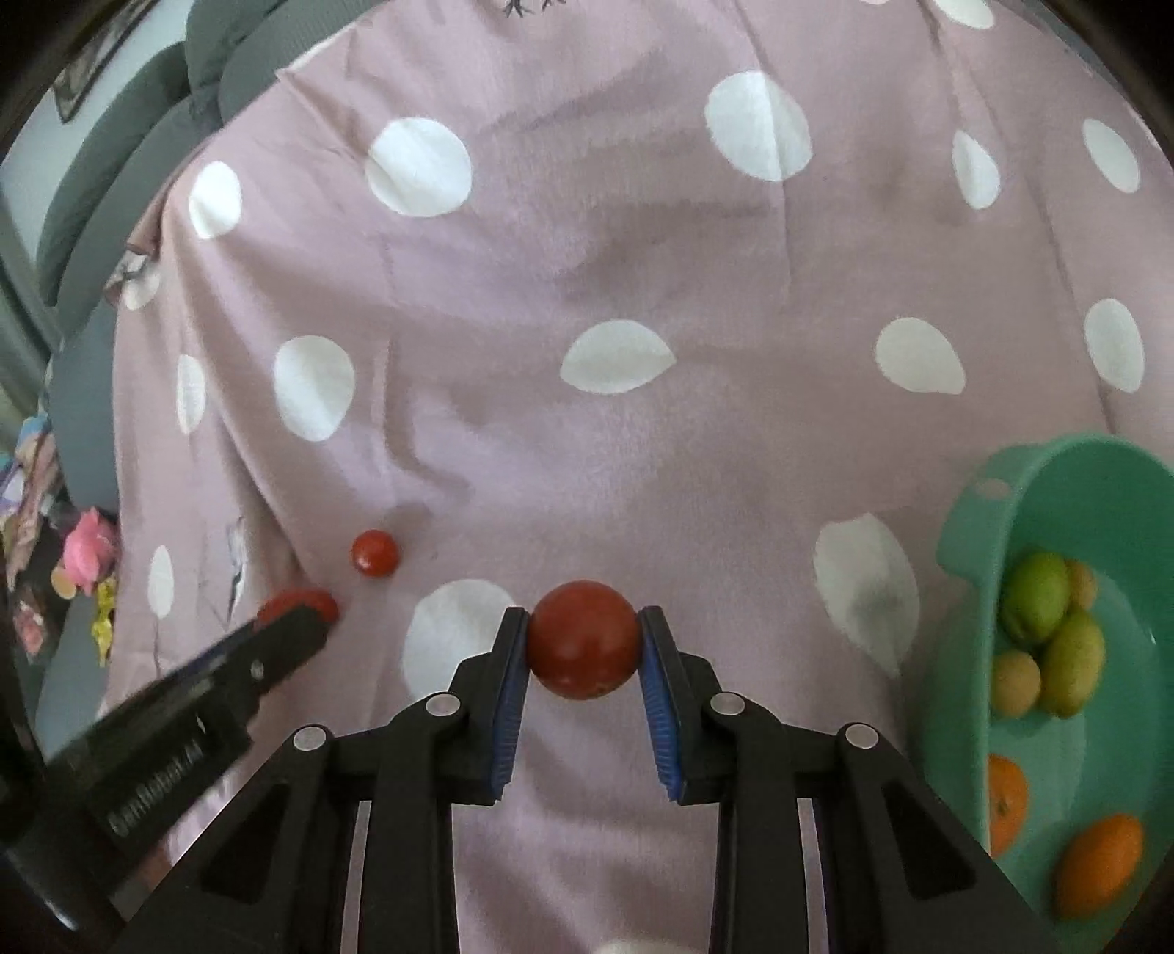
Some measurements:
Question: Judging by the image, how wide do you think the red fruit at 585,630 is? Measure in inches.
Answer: The red fruit at 585,630: about 1.1 inches.

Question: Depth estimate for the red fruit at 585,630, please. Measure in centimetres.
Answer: Approximately 10.2 centimetres.

